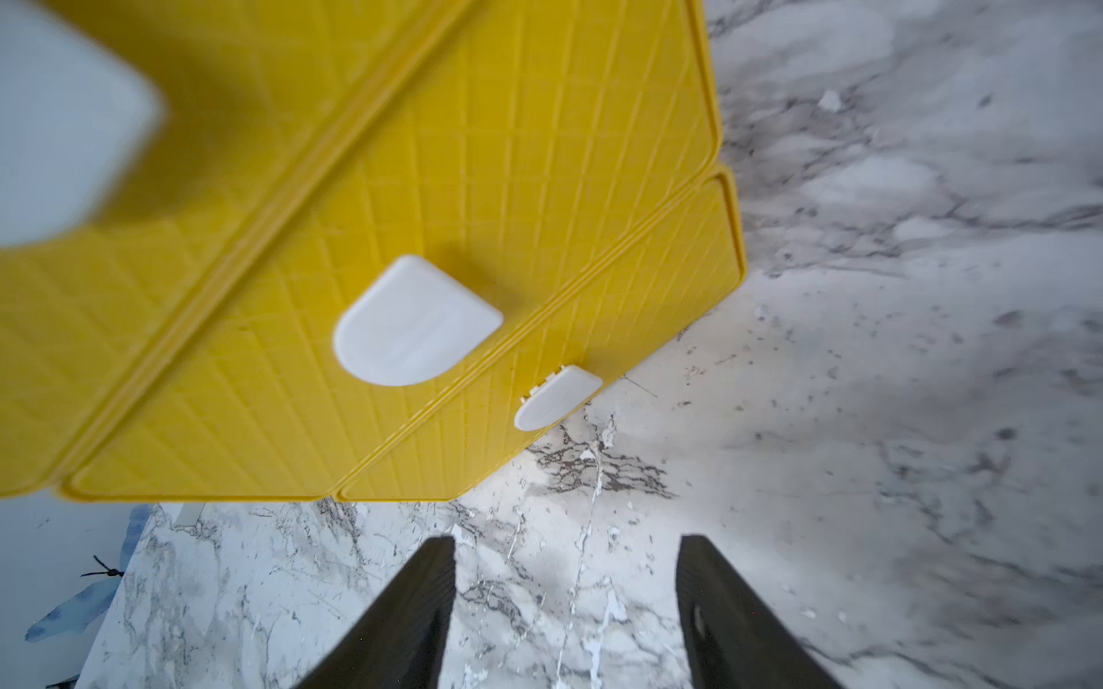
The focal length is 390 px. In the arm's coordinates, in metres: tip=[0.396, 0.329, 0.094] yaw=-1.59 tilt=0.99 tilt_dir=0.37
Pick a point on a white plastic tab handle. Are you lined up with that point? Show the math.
White plastic tab handle: pixel (419, 321)
Going straight down, the gripper lands at: (655, 549)
Offset right in the image ≈ -0.018 m
Offset up in the image ≈ 0.050 m
Image right, in the arm's axes = (cos(yaw), sin(yaw)) = (cos(-1.59), sin(-1.59)) = (-0.019, -1.000)
Image up, in the arm's axes = (-sin(yaw), cos(yaw)) = (1.000, -0.019)
Move = offset right · image right + offset up · image up = -0.018 · (-0.019, -1.000) + 0.050 · (1.000, -0.019) = (0.050, 0.017) m
Goal = tip + move = (0.396, 0.329) + (0.050, 0.017) = (0.446, 0.346) m
Distance to move = √(0.050² + 0.017²) = 0.053 m
Lined up (within 0.02 m)? 0.053 ≥ 0.02, so no
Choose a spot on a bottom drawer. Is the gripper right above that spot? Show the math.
Bottom drawer: pixel (683, 266)
Going straight down, the gripper lands at: (655, 549)
Offset right in the image ≈ 0.034 m
Offset up in the image ≈ 0.089 m
Image right, in the arm's axes = (cos(yaw), sin(yaw)) = (cos(-1.59), sin(-1.59)) = (-0.019, -1.000)
Image up, in the arm's axes = (-sin(yaw), cos(yaw)) = (1.000, -0.019)
Move = offset right · image right + offset up · image up = 0.034 · (-0.019, -1.000) + 0.089 · (1.000, -0.019) = (0.088, -0.036) m
Goal = tip + move = (0.396, 0.329) + (0.088, -0.036) = (0.484, 0.293) m
Distance to move = √(0.088² + (-0.036)²) = 0.095 m
Lined up (within 0.02 m)? 0.095 ≥ 0.02, so no
